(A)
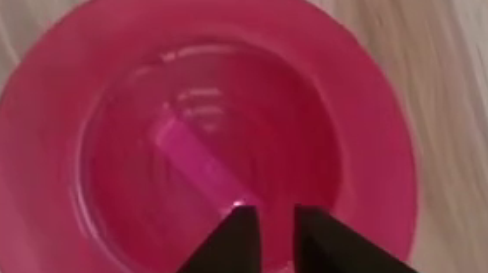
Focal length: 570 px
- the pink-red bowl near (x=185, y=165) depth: 8.0 in
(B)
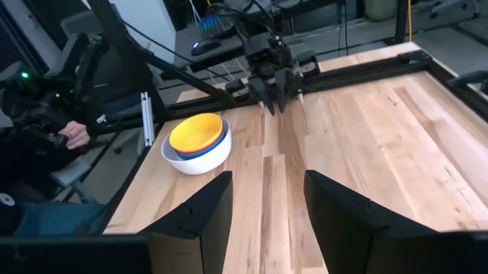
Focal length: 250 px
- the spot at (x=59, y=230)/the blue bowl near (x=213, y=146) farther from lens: the spot at (x=59, y=230)
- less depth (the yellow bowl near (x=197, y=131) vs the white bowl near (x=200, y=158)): the white bowl
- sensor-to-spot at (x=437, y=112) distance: 19.5 in
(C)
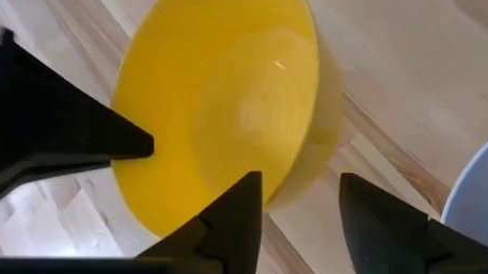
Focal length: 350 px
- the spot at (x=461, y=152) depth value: 7.6 in
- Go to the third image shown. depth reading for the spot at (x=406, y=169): 8.2 in
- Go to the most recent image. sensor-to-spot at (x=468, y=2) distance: 7.7 in
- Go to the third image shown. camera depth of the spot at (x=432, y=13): 8.0 in
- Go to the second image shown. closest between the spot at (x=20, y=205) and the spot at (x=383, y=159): the spot at (x=383, y=159)
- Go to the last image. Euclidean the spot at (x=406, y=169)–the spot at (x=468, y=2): 4.2 in
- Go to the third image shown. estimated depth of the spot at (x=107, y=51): 12.8 in
